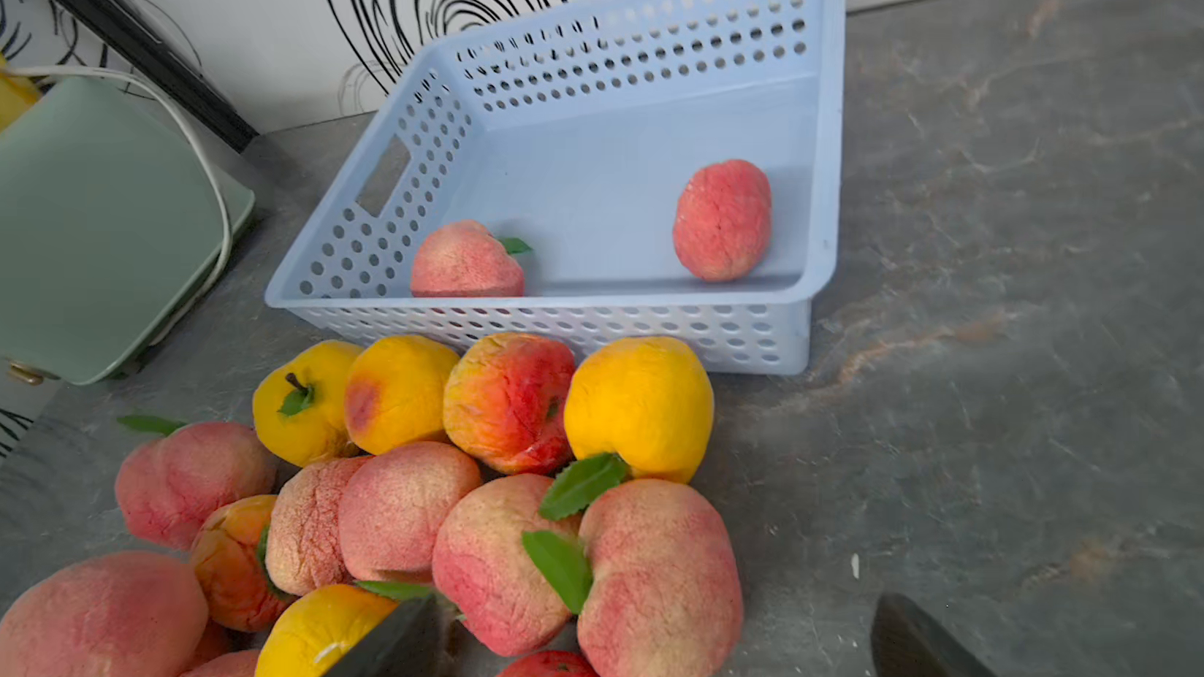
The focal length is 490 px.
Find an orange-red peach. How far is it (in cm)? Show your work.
Pixel: (664, 607)
Edge pixels: (592, 587), (740, 587)
Size in pixels = 740 - 592 = 148 px
True size ≈ 5.5 cm
Depth = focal length × true size / size in pixels = 490 × 5.5 / 148 = 18.2 cm
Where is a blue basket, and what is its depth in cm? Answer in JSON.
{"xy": [557, 117], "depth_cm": 44.4}
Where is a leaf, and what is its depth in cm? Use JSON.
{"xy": [557, 556], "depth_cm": 17.3}
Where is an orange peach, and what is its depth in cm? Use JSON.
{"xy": [405, 489], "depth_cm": 22.1}
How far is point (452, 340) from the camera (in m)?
0.305
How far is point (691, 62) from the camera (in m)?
0.378
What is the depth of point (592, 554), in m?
0.186
